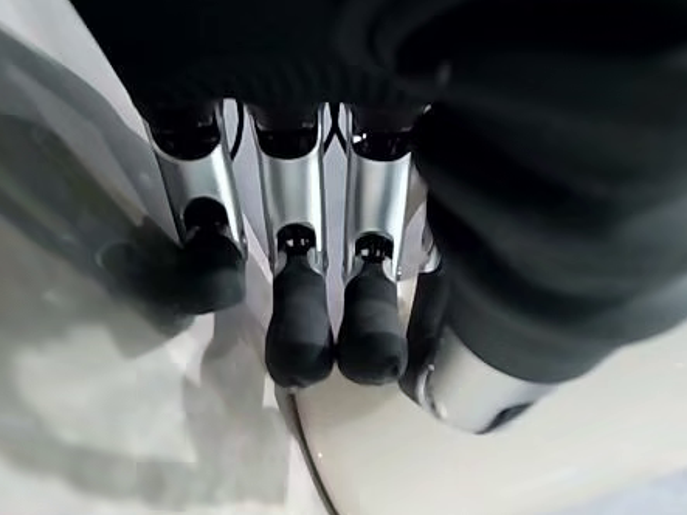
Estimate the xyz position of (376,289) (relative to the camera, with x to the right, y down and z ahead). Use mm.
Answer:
(9, 9, 133)

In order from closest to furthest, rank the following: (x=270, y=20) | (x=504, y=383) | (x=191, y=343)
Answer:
(x=270, y=20) → (x=504, y=383) → (x=191, y=343)

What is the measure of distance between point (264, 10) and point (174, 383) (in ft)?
0.256

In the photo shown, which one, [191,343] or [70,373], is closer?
[70,373]

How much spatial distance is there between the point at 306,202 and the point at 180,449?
7.5cm

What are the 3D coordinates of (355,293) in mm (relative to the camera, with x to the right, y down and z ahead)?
(3, 10, 133)

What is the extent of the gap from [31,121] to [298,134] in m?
0.058

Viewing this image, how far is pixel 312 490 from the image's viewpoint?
164mm

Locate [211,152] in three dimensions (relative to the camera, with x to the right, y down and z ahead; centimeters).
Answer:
(-3.2, -2.5, 12.1)

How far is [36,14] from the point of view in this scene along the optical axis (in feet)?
0.428

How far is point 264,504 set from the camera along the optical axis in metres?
0.123

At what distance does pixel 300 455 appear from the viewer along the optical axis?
0.169 m

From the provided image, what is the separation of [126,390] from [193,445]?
2.2cm

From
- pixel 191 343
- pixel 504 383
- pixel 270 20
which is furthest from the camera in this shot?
pixel 191 343

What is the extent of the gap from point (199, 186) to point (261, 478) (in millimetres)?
80

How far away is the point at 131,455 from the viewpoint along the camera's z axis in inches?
3.24

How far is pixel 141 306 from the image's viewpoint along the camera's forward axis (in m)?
0.111

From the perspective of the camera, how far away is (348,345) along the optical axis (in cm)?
11.8

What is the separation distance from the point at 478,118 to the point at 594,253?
0.073 feet

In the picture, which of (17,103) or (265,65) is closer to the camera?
(265,65)

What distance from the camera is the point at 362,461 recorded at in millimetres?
168

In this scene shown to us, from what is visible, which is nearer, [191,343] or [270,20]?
[270,20]

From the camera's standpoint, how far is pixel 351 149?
0.421ft
